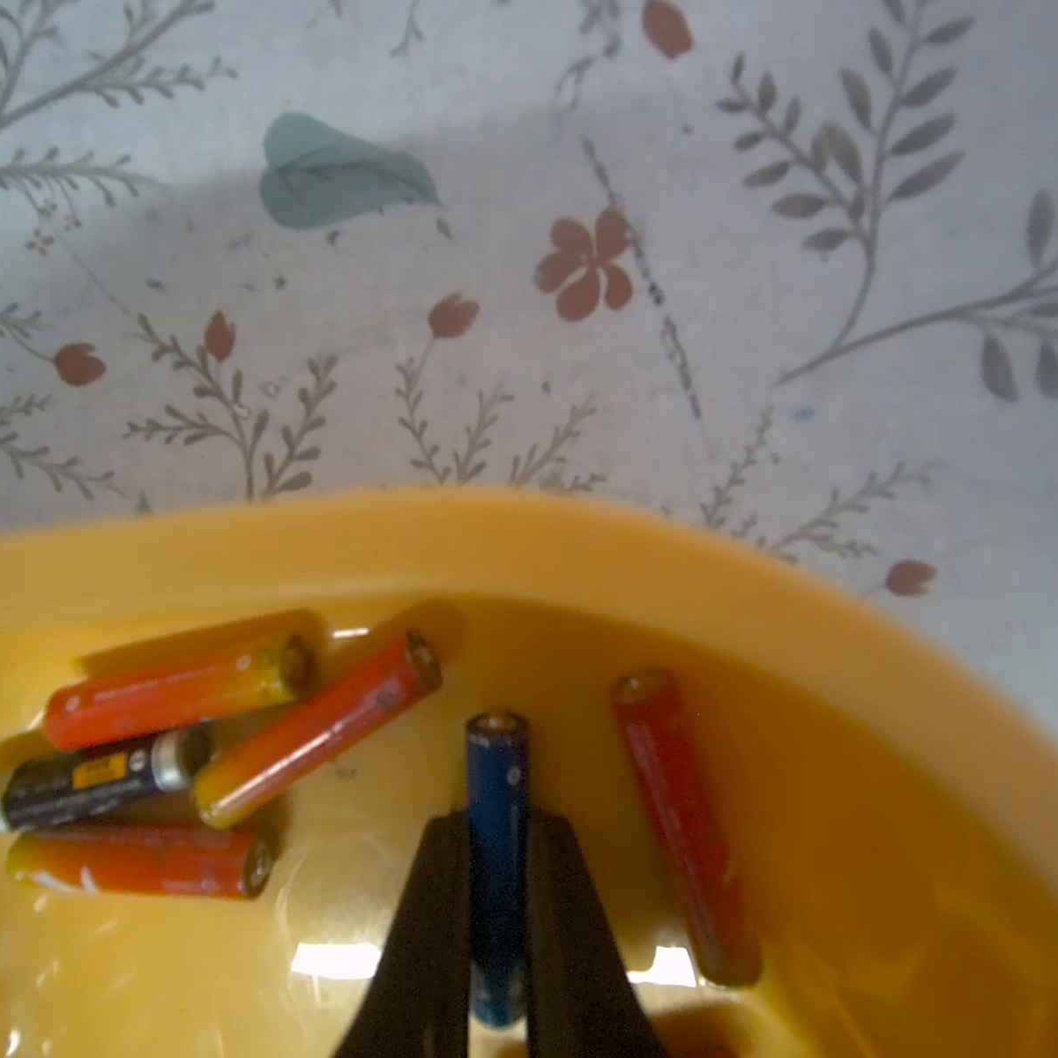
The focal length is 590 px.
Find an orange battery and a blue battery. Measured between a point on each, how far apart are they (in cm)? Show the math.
Orange battery: at (249, 777), depth ≈ 9.5 cm
Blue battery: at (495, 733), depth ≈ 8.9 cm
Difference across the image ≈ 4.1 cm
Depth difference = 9.5 - 8.9 = 0.6 cm
Total distance = √(difference across the image² + depth difference²) = √(4.1² + 0.6²) = 4.1 cm
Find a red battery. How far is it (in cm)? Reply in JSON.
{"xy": [648, 707], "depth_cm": 9.2}
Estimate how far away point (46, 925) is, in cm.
10.9
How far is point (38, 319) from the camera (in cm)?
11.1
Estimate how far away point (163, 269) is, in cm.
10.7
